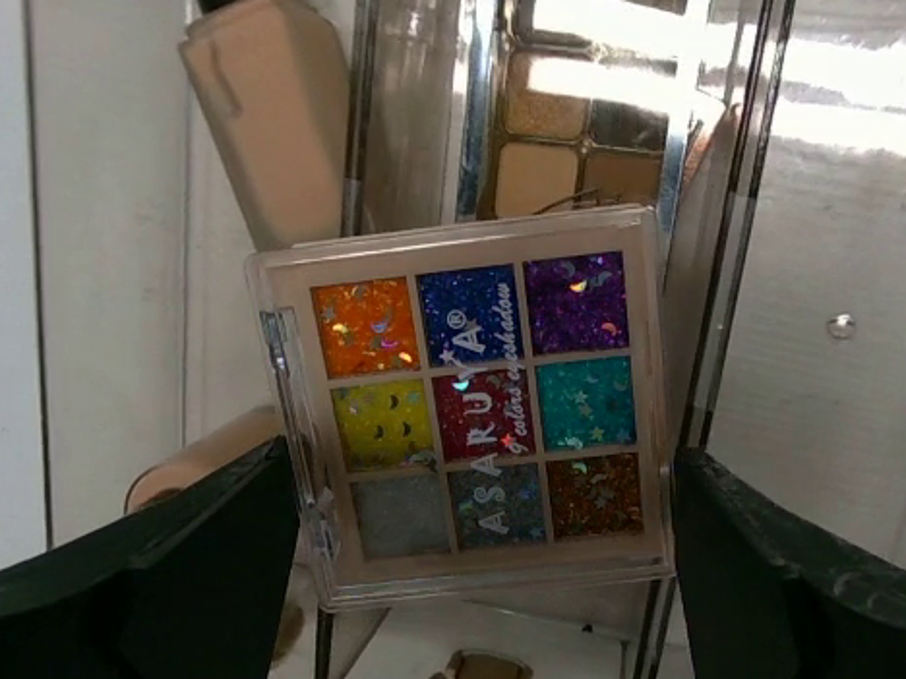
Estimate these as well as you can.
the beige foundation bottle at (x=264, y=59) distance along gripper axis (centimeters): 10
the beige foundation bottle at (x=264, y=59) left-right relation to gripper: left
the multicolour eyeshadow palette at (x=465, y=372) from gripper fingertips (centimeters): 2
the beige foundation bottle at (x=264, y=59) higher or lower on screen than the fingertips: higher
